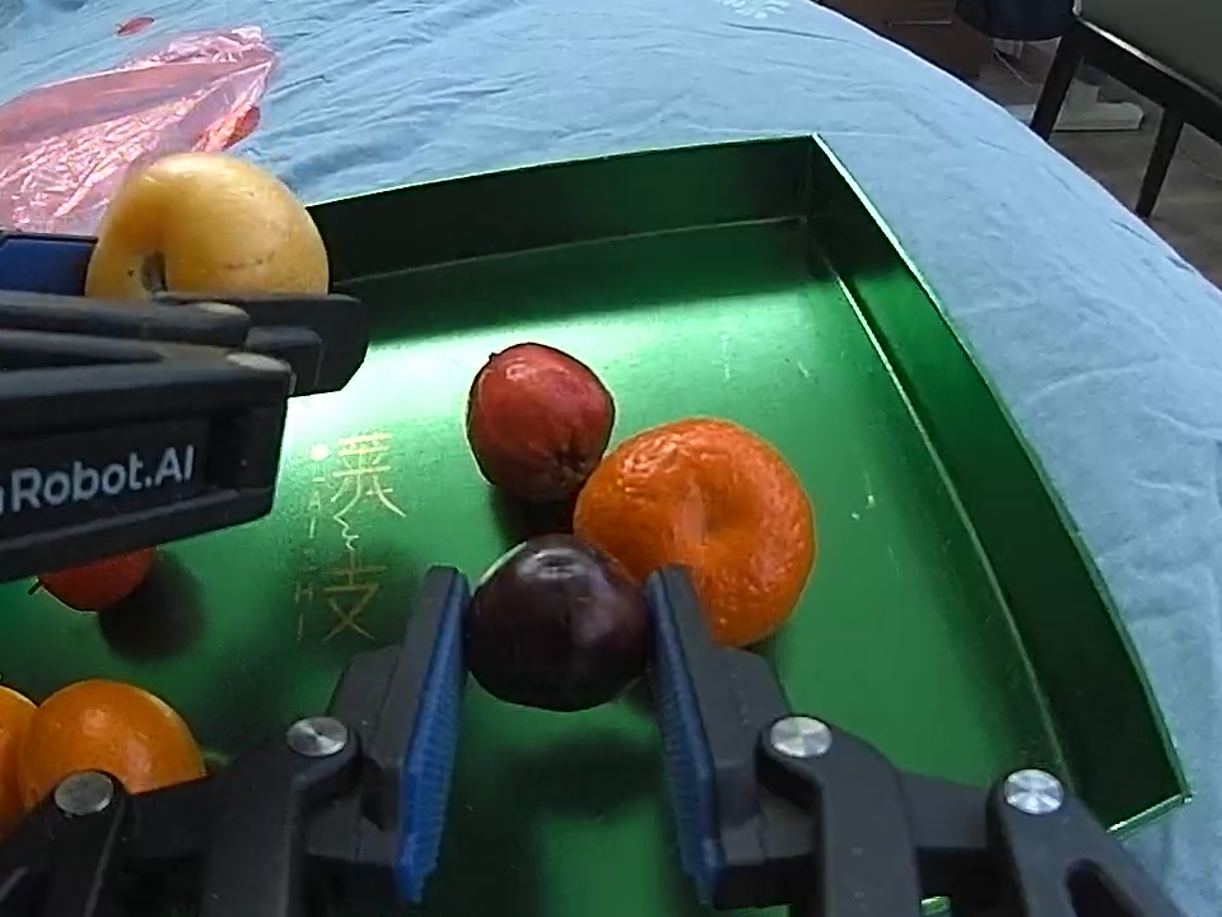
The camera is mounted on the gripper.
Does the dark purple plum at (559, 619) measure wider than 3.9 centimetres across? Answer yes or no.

No

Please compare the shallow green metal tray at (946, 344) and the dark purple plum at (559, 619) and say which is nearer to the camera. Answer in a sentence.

Comparing the shallow green metal tray at (946, 344) with the dark purple plum at (559, 619), the nearer to the camera is the dark purple plum.

